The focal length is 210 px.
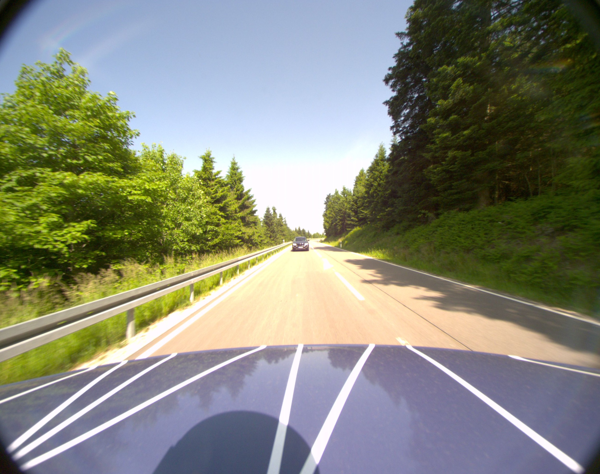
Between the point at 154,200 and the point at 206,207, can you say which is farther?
the point at 206,207

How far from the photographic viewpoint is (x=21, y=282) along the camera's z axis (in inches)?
243

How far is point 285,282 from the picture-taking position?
8015 millimetres

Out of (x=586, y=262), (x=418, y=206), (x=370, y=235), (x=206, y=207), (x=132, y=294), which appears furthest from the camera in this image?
(x=370, y=235)

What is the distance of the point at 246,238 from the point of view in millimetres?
28442

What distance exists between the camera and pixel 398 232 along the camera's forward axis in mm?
22236

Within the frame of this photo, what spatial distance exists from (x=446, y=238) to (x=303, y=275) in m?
8.38

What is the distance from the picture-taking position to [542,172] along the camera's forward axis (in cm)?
1160

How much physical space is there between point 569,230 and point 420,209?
10.8m

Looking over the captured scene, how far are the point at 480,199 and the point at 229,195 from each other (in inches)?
861

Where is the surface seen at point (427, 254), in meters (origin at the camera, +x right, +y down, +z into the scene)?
(7.26, 0.87, 12.14)

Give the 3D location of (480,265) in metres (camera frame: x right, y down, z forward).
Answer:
(7.50, 1.07, 8.81)

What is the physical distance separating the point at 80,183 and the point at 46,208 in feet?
4.38

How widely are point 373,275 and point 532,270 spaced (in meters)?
5.00

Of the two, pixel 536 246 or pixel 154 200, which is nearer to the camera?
pixel 536 246

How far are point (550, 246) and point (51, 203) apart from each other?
16641 millimetres

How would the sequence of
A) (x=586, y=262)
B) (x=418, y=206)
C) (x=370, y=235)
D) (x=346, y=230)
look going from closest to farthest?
(x=586, y=262), (x=418, y=206), (x=370, y=235), (x=346, y=230)

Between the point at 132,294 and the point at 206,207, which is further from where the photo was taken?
the point at 206,207

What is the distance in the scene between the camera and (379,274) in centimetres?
918

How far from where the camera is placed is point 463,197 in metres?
12.8

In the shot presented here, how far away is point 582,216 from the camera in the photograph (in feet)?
22.6

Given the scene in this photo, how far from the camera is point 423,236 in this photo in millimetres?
14088

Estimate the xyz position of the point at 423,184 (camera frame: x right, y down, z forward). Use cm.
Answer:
(1071, -484, 1848)
